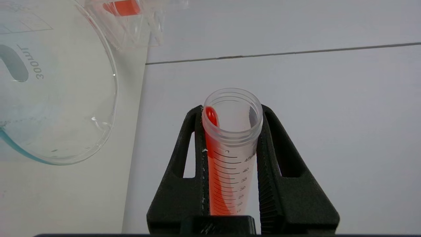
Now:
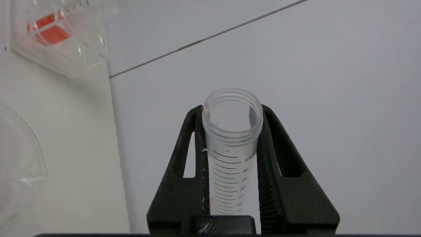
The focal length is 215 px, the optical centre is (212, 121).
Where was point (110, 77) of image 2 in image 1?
[146, 63]
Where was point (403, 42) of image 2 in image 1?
out of view
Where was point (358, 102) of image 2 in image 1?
[376, 152]
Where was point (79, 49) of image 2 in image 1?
[136, 28]
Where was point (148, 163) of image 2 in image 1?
[160, 153]
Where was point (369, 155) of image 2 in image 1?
[378, 204]
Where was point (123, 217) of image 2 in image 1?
[122, 200]
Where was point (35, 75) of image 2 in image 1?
[94, 38]
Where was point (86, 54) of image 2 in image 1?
[140, 34]
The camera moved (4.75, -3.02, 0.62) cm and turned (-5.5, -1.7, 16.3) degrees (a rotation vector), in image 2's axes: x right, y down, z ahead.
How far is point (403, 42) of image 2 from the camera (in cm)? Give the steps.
Match in image 1: out of view, so can't triangulate
Estimated depth: about 31.1 cm
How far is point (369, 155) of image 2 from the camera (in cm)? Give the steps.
Match in image 1: (378, 204)
Lens distortion: small
With the camera's turn undone = (378, 204) rotated by (5.5, 1.7, -16.3) degrees = (399, 133)
Disparity in x = 399 - 369 = 30 px
Pixels from centre = 399 - 212 = 187 px
Depth = (focal length * move right - pixels from centre * move ahead) / disparity = (215 * 4.75 - 187 * 0.62) / 30 = (1021.25 - 115.94) / 30 = 905.31 / 30 = 30.2 cm
